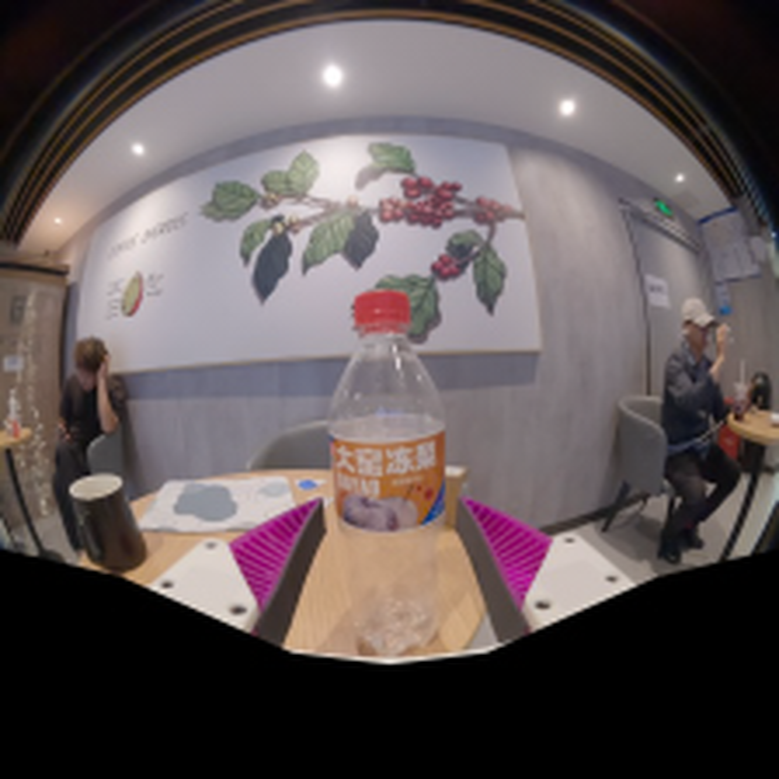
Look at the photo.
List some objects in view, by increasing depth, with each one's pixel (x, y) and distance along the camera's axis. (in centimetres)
1. clear plastic bottle: [387, 419]; 14.2 cm
2. white patterned cloth: [234, 502]; 42.6 cm
3. gray chair: [304, 446]; 114.1 cm

